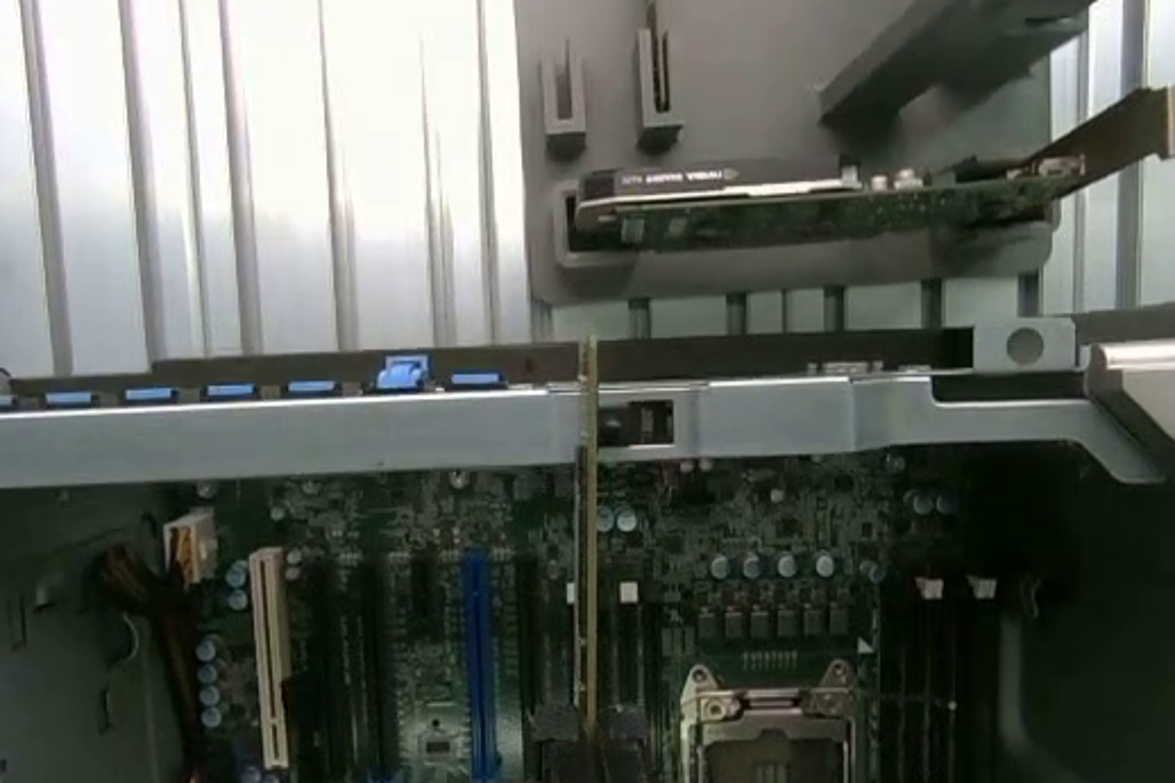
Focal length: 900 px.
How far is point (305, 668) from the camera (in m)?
0.360
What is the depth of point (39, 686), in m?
0.267
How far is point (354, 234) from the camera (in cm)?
35.7
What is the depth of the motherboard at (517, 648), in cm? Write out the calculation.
Real size ≈ 27.5 cm
Edges: (195, 669), (881, 626)
Size in pixels = √((881 - 195)² + (669 - 626)²) = 687 px
Distance = focal length × real size / size in pixels = 900 × 27.5 / 687 = 36.0 cm
